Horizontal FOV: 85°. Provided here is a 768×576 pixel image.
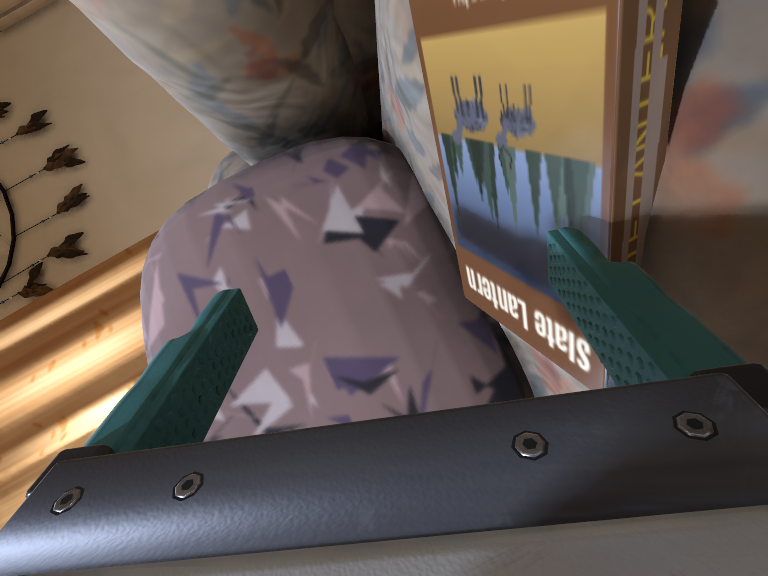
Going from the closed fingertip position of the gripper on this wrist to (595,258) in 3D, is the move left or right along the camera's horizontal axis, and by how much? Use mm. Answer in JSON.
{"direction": "right", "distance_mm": 57}

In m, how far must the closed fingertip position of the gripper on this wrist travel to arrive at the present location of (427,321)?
0.181

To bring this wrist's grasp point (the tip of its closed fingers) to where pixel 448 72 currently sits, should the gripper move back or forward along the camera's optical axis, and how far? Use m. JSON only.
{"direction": "forward", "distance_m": 0.031}

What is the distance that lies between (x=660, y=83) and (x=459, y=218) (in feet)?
0.393

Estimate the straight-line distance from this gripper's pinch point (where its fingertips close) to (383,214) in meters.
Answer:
0.201

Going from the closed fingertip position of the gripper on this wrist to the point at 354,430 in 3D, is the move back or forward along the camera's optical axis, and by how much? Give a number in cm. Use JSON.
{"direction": "back", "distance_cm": 8.7}

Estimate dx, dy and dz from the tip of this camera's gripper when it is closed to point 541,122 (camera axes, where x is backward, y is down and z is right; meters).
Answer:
(0.005, -0.057, 0.053)

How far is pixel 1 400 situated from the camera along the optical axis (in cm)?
130.3

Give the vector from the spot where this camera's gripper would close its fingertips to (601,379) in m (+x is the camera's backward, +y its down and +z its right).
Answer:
(-0.030, 0.042, 0.093)

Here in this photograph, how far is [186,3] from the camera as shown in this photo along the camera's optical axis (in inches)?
9.35

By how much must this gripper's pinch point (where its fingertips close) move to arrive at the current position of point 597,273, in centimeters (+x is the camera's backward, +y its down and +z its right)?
(4.1, -0.2, 5.4)

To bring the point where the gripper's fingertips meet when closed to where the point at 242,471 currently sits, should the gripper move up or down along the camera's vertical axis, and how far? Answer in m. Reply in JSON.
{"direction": "down", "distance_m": 0.029}

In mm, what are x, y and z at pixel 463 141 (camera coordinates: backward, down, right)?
(-197, -69, 38)

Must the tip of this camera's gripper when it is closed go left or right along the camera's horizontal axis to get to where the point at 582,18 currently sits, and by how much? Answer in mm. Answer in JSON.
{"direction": "right", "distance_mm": 53}

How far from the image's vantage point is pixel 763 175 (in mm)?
127

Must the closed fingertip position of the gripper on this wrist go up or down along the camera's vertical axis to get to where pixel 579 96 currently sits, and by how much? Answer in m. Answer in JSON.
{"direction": "up", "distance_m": 0.058}

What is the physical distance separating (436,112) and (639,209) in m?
0.107

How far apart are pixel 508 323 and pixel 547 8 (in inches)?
6.08

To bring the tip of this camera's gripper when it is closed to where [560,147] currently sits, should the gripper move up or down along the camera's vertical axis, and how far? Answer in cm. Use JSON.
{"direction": "up", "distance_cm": 4.7}

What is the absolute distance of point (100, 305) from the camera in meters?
1.306
